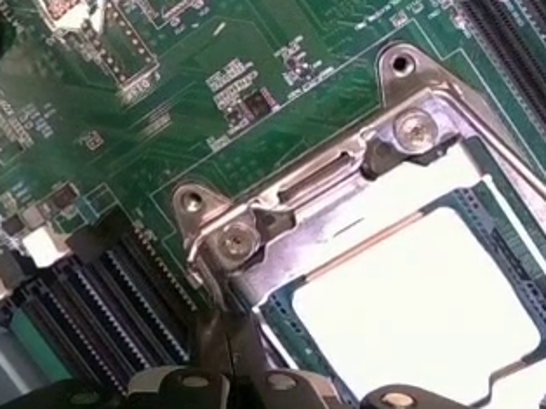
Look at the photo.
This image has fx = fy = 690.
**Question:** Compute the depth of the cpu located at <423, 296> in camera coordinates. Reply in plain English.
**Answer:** About 157mm.

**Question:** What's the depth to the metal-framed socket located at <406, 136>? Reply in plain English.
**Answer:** It's 148mm away.

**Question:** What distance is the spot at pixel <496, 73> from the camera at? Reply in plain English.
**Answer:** Looks like 147mm.

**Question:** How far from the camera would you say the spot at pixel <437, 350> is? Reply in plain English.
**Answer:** 160mm or so.

